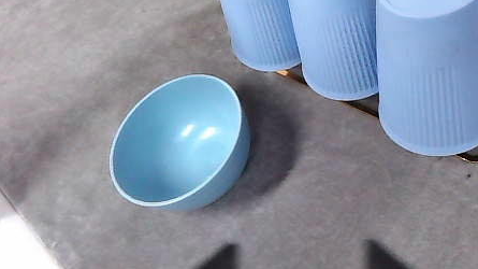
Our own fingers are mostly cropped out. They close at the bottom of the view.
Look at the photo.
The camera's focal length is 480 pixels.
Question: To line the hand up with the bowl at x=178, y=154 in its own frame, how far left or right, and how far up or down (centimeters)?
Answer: You'd move 10.8 cm to the left and 9.7 cm down.

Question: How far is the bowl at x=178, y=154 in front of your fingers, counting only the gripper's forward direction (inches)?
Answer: Around 11.8 in to go.

